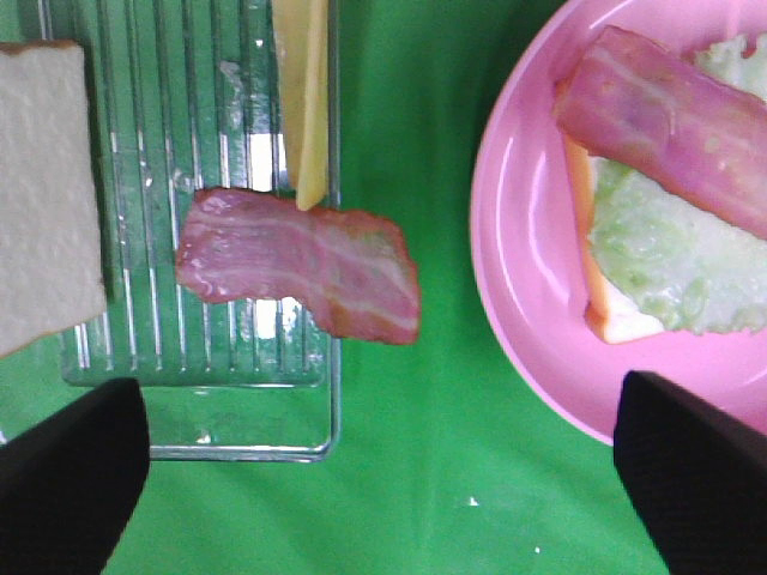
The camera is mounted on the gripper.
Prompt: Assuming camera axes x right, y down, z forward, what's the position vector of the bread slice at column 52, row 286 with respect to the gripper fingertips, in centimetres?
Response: (-12.2, -2.2, 10.1)

